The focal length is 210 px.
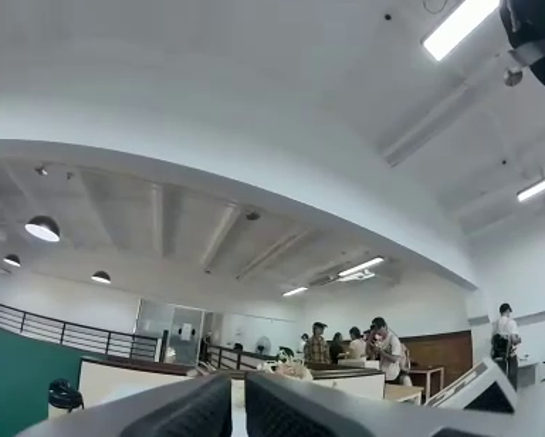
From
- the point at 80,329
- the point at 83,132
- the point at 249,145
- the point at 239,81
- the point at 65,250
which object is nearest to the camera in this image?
the point at 83,132

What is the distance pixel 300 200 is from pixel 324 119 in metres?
1.41

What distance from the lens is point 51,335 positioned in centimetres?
307.8

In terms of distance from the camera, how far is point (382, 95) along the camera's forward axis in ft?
7.48

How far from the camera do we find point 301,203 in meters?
1.56

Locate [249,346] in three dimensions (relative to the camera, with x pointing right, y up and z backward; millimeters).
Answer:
(-517, -3221, -4734)

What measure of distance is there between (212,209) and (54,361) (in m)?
3.59

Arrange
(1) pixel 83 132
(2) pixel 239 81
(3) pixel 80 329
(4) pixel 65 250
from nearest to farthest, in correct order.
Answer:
(1) pixel 83 132
(2) pixel 239 81
(3) pixel 80 329
(4) pixel 65 250

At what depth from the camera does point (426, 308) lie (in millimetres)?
3952

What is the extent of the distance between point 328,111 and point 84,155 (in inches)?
94.74

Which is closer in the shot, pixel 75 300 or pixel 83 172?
pixel 83 172

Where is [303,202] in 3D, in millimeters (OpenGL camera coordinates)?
(215, 117, -1560)

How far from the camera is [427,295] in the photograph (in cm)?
406.8

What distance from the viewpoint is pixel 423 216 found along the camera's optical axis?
2.67m

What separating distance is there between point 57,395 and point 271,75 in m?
2.75

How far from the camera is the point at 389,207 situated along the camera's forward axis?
222.2 cm

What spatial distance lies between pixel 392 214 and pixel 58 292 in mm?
7062

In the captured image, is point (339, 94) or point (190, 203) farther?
point (190, 203)

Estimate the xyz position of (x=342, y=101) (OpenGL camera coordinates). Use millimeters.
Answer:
(796, 1320, -2371)

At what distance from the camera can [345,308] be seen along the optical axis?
520.0cm

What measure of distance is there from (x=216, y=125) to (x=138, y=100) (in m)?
0.65

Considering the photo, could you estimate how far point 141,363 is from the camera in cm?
66.3
